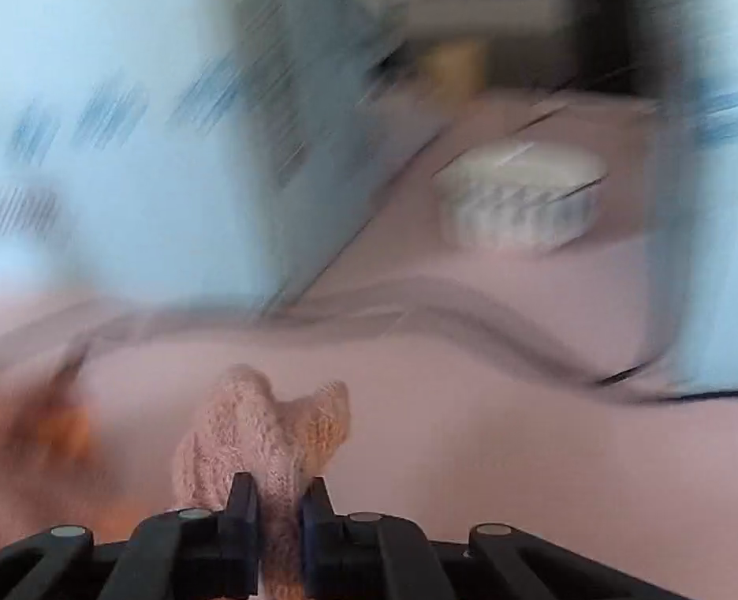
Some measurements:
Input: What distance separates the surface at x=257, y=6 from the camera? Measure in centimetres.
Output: Roughly 31.5 centimetres
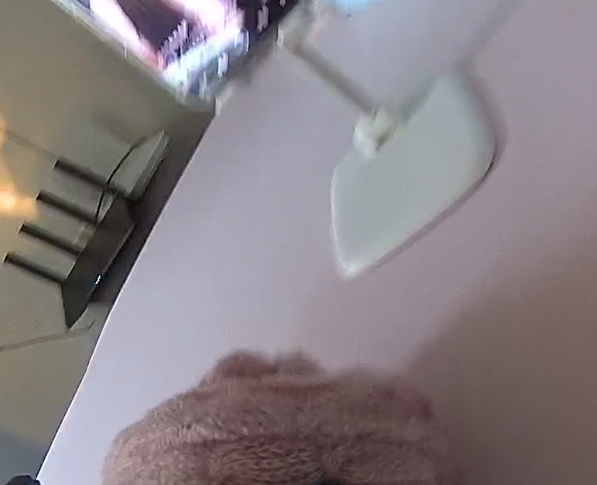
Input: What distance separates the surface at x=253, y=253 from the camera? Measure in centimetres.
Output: Roughly 38.9 centimetres
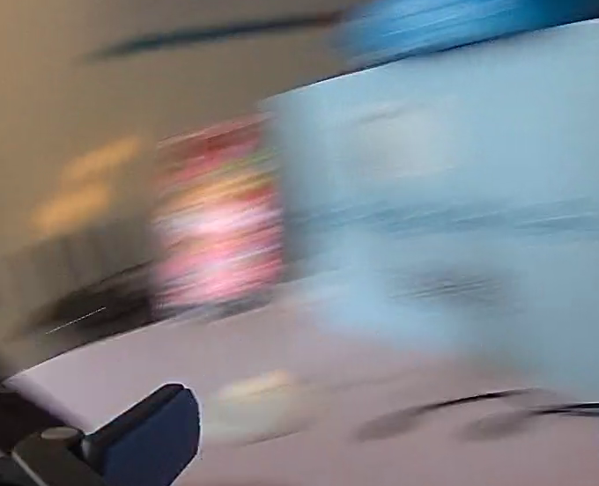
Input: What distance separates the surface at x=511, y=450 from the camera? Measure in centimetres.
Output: Roughly 39.9 centimetres
